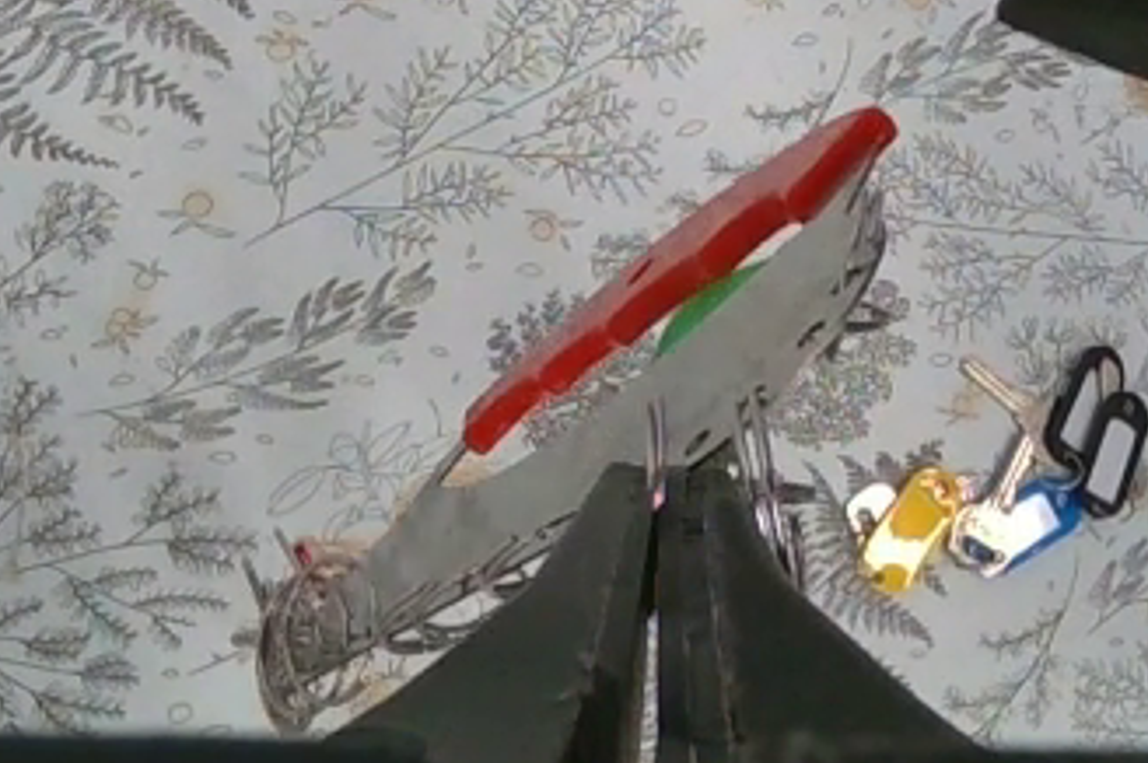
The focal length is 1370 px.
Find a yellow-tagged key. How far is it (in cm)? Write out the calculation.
Pixel: (922, 519)
Endpoints: (875, 582), (950, 476)
Size in the image = sqrt((950 - 875)^2 + (582 - 476)^2) = 130 px
Actual size ≈ 4.7 cm
Distance = focal length * actual size / size in the image = 1370 * 4.7 / 130 = 49.5 cm
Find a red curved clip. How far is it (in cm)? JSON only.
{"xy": [764, 215], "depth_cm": 17.0}
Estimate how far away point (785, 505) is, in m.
0.46
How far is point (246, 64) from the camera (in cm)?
42.3
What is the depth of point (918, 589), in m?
0.47
